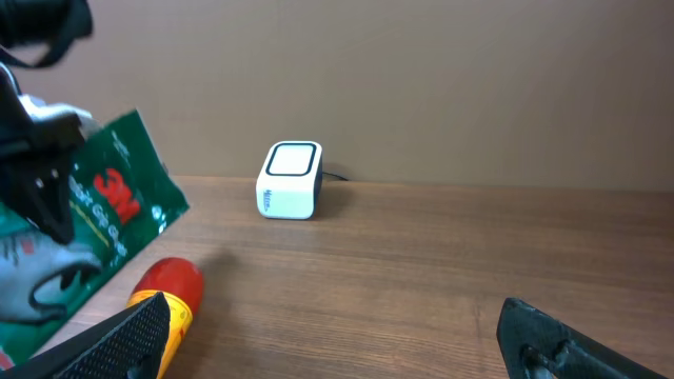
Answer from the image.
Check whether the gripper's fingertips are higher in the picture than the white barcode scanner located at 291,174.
No.

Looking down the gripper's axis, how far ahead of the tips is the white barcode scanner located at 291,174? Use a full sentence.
The gripper's remaining advance to be level with the white barcode scanner located at 291,174 is 0.412 meters.

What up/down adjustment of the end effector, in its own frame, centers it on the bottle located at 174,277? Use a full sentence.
The gripper's vertical error to the bottle located at 174,277, expressed in its own frame, is 0.137 meters down.

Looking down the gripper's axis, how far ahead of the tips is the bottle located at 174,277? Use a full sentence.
The gripper's remaining advance to be level with the bottle located at 174,277 is 0.182 meters.

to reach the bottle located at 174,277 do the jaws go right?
No

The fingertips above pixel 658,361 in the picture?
Yes.

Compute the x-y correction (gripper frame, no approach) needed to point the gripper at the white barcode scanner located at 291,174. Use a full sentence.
The sideways and vertical offset from the gripper's axis to the white barcode scanner located at 291,174 is 0.068 meters left and 0.126 meters down.

